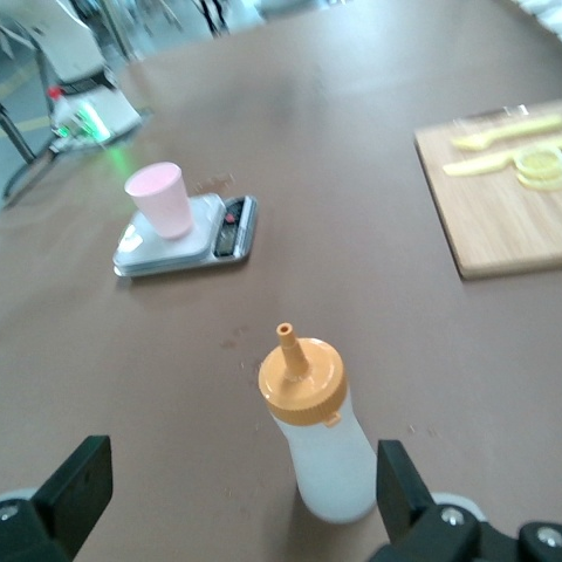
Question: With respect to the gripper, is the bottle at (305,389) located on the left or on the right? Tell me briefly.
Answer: The bottle at (305,389)? right.

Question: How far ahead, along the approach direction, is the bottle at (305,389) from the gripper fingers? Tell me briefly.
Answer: 9.9 centimeters in the pointing direction.

